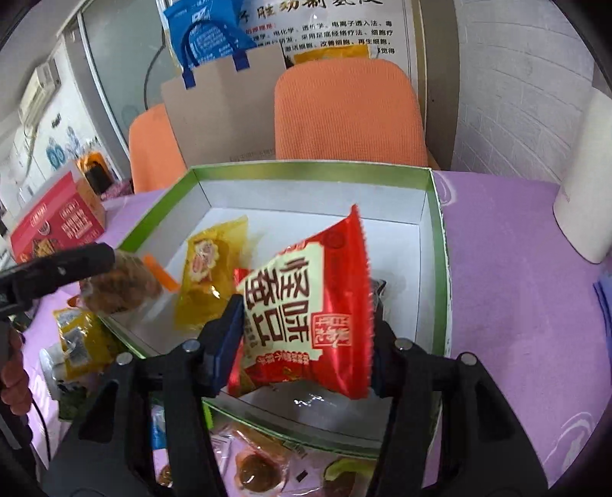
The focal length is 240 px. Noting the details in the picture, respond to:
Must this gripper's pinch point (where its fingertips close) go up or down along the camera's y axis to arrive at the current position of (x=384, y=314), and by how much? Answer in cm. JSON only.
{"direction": "down", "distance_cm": 2.1}

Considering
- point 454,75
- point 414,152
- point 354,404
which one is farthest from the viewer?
point 454,75

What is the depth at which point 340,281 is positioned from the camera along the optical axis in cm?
8.8

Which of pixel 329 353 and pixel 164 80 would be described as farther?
pixel 164 80

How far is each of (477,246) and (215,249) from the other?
25.2 centimetres

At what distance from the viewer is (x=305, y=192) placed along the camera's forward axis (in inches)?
9.55

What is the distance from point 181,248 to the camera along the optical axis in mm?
270

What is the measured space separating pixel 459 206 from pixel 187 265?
298 millimetres

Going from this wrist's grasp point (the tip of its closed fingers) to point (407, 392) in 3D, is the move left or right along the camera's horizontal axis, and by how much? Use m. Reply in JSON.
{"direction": "right", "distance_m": 0.031}

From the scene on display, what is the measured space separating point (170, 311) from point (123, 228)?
0.253 meters

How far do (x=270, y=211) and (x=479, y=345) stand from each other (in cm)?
25.9

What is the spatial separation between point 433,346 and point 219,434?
144 millimetres

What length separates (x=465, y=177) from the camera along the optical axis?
0.260m

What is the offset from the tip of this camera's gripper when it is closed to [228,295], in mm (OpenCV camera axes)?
(-54, 7, 49)

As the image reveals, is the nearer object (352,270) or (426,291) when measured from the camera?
(352,270)

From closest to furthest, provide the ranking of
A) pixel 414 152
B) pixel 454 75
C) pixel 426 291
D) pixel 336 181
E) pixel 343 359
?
pixel 343 359
pixel 426 291
pixel 336 181
pixel 414 152
pixel 454 75

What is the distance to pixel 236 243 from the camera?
0.685ft

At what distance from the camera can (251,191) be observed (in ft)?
0.880

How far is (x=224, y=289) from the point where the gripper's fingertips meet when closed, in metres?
0.075

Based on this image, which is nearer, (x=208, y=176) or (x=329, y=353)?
(x=329, y=353)

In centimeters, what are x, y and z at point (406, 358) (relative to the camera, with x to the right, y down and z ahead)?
(3.8, 4.0, 6.7)

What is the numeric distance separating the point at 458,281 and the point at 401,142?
0.420 m

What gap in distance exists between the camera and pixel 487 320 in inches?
5.35

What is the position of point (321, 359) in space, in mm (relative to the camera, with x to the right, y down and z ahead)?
(10, 45, 81)

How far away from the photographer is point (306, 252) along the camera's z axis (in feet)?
0.334

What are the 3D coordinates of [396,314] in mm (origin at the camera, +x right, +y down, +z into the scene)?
(79, 58, 165)

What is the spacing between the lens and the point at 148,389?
6.2cm
